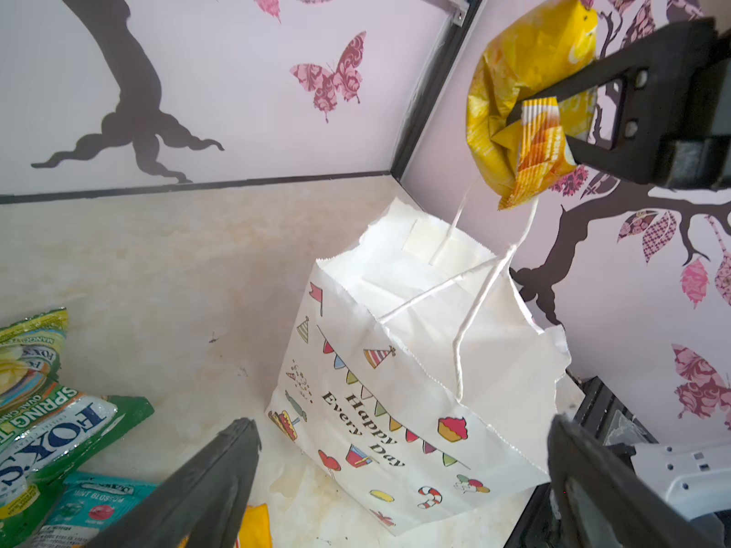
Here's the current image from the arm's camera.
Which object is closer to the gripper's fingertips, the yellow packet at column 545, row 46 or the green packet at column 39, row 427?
yellow packet
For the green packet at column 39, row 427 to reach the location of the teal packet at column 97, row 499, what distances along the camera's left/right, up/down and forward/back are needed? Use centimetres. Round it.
right by 5, then down by 6, then forward by 0
